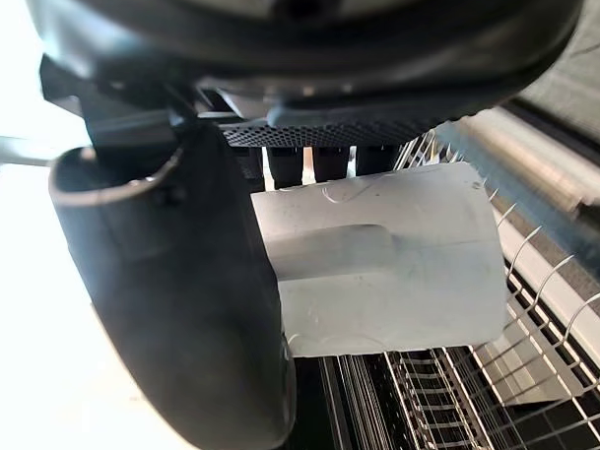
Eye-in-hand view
Prompt: Depth to the cup located at (381, 258), please. I need it in inches. Number only.
Response: 3.4

Prompt: Which is closer to where the photo was taken from, point (549, 8) or point (240, 395)?
Response: point (549, 8)

Prompt: From the camera, how far is point (189, 134)? I need it in inches. Number only.
Response: 1.9

Prompt: is point (312, 271) behind point (90, 224) depth-wise
Response: Yep

Prompt: What's the z-distance of point (79, 215) from the camera? I need it in inches. Number only.
Response: 1.7

Prompt: please estimate depth for point (252, 433)
I need it in inches. Number only.
Response: 2.7

